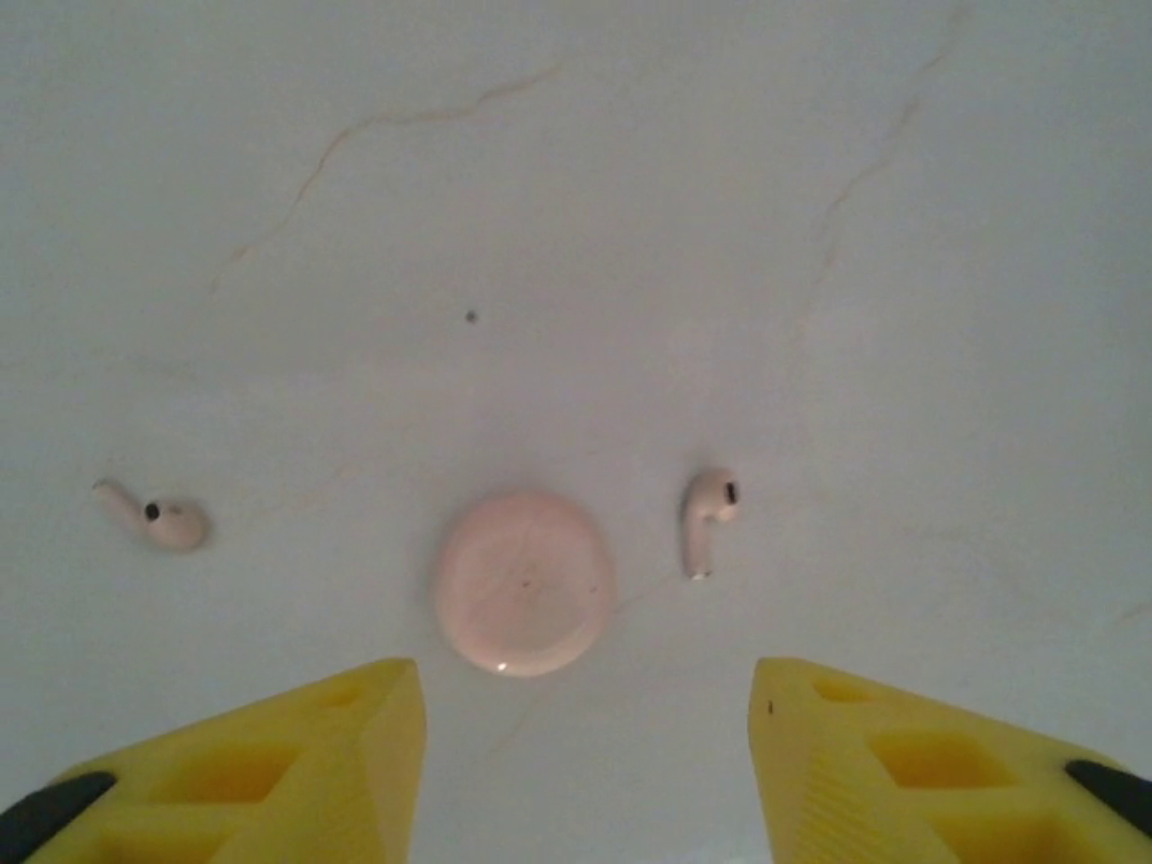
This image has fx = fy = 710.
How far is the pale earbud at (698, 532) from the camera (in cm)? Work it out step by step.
Real size ~ 3.1 cm
Opposite edges: (684, 566), (725, 470)
Apparent size = sqrt((725 - 684)**2 + (566 - 470)**2) = 104 px
Depth = focal length * real size / apparent size = 710 * 3.1 / 104 = 21.2 cm
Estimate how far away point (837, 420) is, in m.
0.22
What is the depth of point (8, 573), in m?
0.19
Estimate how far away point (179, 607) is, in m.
0.19
